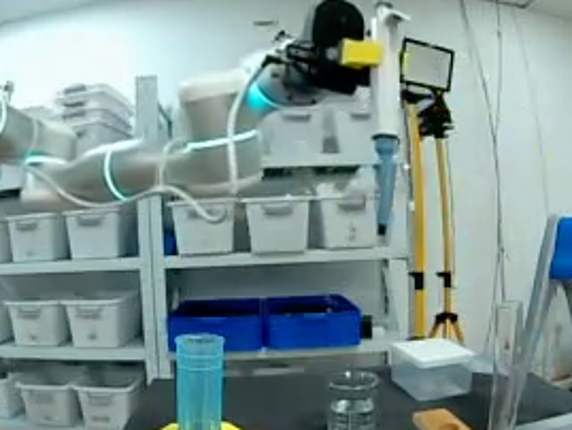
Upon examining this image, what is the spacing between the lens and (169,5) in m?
2.534

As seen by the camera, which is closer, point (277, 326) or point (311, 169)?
point (277, 326)

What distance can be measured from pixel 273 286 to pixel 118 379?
0.980 m

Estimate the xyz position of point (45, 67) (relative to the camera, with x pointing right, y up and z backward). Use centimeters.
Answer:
(-146.6, 98.5, -244.4)

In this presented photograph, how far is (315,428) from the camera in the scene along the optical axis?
556 mm

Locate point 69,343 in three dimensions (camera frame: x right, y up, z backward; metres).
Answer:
(-1.036, -0.614, -1.917)

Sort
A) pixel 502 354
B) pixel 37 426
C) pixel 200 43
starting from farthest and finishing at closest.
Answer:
pixel 200 43 → pixel 37 426 → pixel 502 354

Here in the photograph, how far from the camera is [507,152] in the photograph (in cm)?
265.6

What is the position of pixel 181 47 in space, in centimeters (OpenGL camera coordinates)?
(-58.8, 101.7, -252.3)

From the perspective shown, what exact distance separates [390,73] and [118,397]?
193.6 cm

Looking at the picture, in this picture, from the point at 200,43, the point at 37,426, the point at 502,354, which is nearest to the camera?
the point at 502,354

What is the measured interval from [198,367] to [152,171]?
0.589 metres

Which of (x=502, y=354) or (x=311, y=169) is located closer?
(x=502, y=354)

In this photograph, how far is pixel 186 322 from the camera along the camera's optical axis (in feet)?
5.991

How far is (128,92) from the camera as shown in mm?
2475

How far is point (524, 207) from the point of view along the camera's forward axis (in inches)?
103.91

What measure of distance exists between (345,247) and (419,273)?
1.139 ft

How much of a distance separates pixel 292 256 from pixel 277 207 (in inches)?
8.53

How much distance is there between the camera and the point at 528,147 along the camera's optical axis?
8.795 ft

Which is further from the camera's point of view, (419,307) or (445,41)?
(445,41)

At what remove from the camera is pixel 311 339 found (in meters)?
1.861

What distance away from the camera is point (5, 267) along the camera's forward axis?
1.852 meters

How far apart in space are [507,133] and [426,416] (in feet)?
9.021
